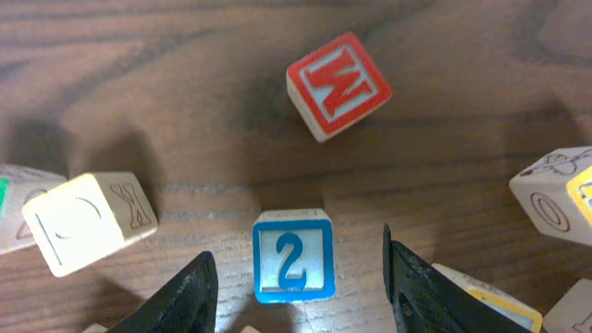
Q1. Filling the blank in 'the cube @ (91, 216) is to the ___ of the block @ (338, 86)', which word makes it false, right or left? Format: JSON
A1. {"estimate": "right"}

Q2. Measuring how far the block @ (338, 86) is from the cube @ (91, 216), with the tape's end hooked on the cube @ (91, 216), which way does the tape run across the photo: right or left? Format: JSON
A2. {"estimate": "right"}

